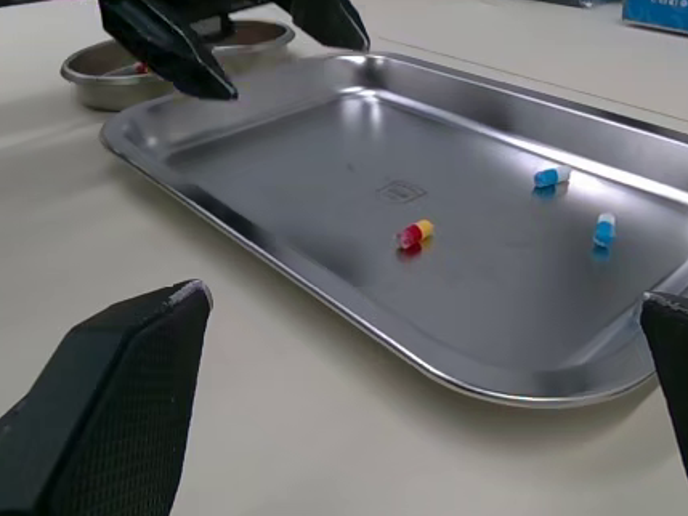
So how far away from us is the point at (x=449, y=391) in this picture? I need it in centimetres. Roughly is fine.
20 cm

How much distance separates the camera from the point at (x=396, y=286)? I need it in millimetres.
251 mm

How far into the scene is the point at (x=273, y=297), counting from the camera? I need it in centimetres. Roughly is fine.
25 cm

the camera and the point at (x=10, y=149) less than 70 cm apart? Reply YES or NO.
YES

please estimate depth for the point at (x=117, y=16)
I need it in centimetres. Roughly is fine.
28 cm

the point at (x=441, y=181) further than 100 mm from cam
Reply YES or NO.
YES

